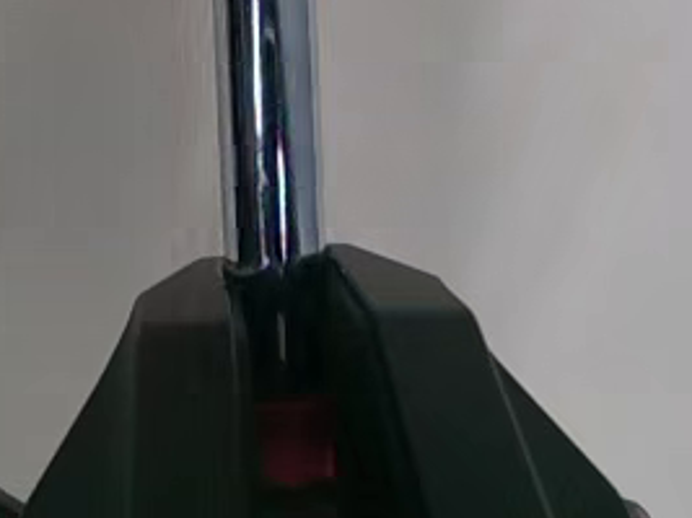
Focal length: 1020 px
How far away does point 384,293 sit from the point where this was shot?
(a) 0.041 meters
(b) 0.082 meters
Answer: b
how much further is point 278,128 than point 434,397 from the cam
(a) 0.011 meters
(b) 0.043 meters
(c) 0.022 meters
Answer: c
Does point 527,190 fall at a range of less than 0.3 meters from the camera?
(a) Yes
(b) No
Answer: a
